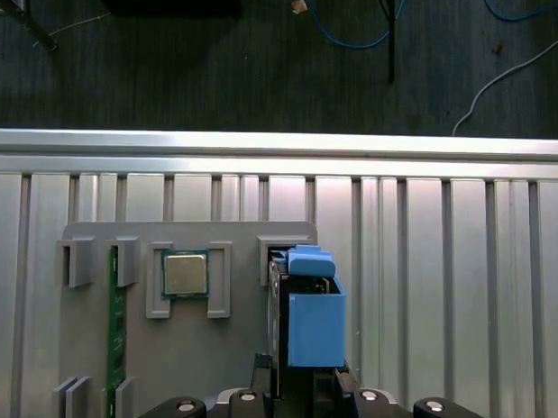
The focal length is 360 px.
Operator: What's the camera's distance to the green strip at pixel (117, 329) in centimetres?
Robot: 26.5 centimeters
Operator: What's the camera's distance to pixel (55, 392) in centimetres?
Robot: 25.3 centimeters
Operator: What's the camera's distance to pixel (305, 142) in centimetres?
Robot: 30.5 centimeters
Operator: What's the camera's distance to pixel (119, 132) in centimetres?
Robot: 29.9 centimeters
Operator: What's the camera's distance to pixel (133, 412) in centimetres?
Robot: 27.4 centimeters
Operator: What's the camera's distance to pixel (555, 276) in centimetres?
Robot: 30.8 centimeters
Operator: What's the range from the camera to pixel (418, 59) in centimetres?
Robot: 117.0 centimeters
